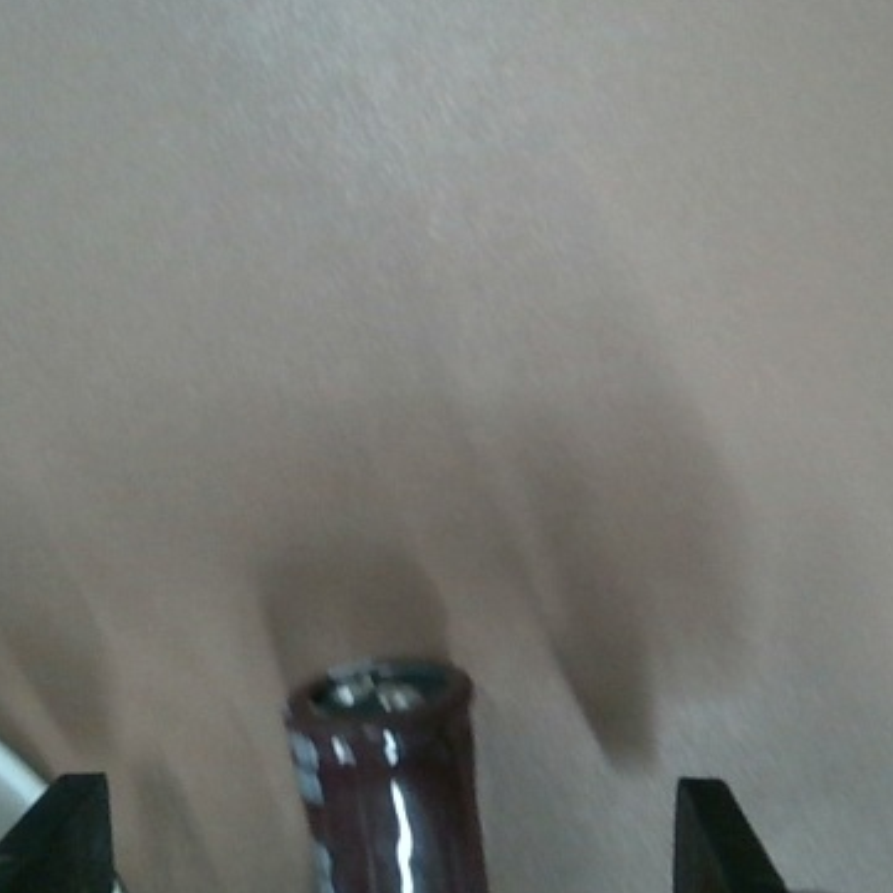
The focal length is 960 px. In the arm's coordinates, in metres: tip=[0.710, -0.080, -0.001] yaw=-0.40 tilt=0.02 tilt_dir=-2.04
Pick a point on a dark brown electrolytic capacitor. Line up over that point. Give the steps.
Dark brown electrolytic capacitor: pixel (382, 730)
Where the gripper would land: (392, 830)
Error right in the picture: about 0.001 m
Error up in the picture: about 0.026 m
Picture right, in the arm's axes = (cos(yaw), sin(yaw)) = (cos(-0.40), sin(-0.40)) = (0.921, -0.389)
Picture up, in the arm's axes = (-sin(yaw), cos(yaw)) = (0.389, 0.921)
Move = error right * picture right + error up * picture up = 0.001 * (0.921, -0.389) + 0.026 * (0.389, 0.921) = (0.011, 0.024) m
Goal = tip + move = (0.710, -0.080) + (0.011, 0.024) = (0.721, -0.056) m
Distance to move = sqrt(0.011^2 + 0.024^2) = 0.026 m
Already lined up (within 0.02 m)? 0.026 >= 0.02, so no
